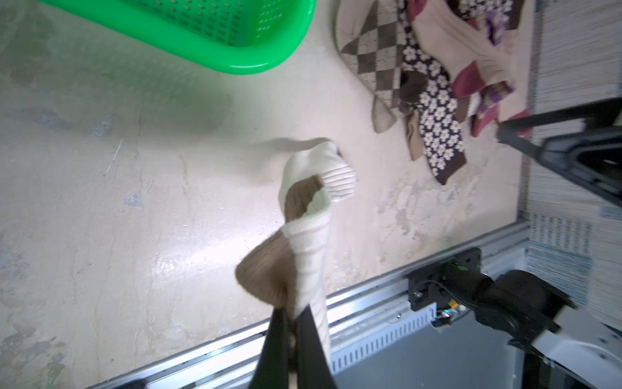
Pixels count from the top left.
Guess how far the point at (478, 293) is from the lens.
[1] 17.3 centimeters
[2] 35.7 centimeters

[2] 35.7 centimeters

Report the point-to-point distance between the point at (442, 272) and the point at (71, 206).
[1] 53.9 centimeters
[2] 117.6 centimeters
[3] 24.7 centimeters

[1] 53.9 centimeters

When you look at this picture and think about how far things are from the camera, which would you say is nearer, the point at (442, 272) or the point at (205, 274)?
[1] the point at (442, 272)
[2] the point at (205, 274)

[2] the point at (205, 274)

Tell me the distance between the camera and the point at (285, 104).
[1] 26.9 centimeters
[2] 13.7 centimeters

[1] 26.9 centimeters

Compute the norm of the vector from the point at (250, 186) to the point at (285, 104).
[1] 10.4 centimeters
[2] 19.6 centimeters
[3] 37.0 centimeters

[1] 10.4 centimeters

